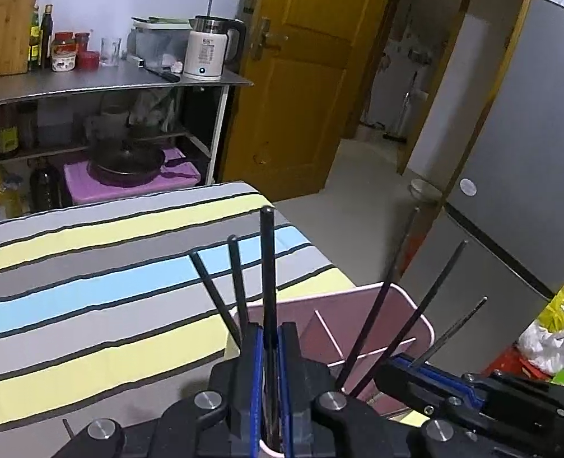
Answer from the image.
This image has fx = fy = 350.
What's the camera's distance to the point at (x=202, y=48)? 106.5 centimetres
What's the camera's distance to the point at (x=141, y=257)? 41.5 centimetres
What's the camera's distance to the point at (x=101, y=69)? 107.3 centimetres
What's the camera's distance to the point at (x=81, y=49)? 107.3 centimetres
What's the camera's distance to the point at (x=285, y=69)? 145.3 centimetres
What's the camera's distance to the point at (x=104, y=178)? 116.3 centimetres
